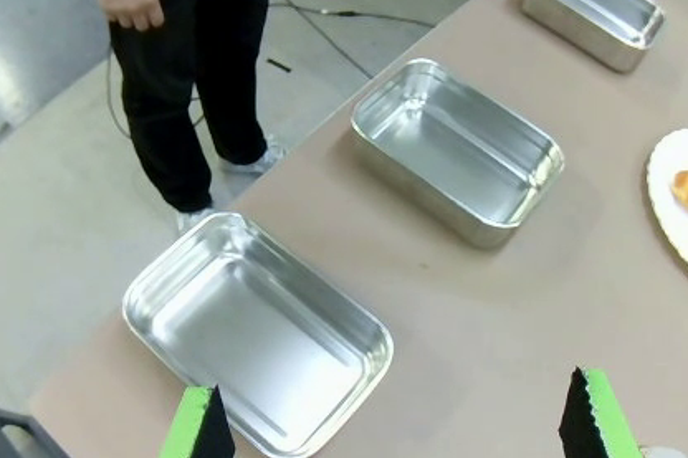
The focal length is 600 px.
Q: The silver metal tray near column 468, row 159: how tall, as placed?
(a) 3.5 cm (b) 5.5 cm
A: (b)
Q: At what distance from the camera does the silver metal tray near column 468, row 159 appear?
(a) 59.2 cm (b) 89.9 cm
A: (a)
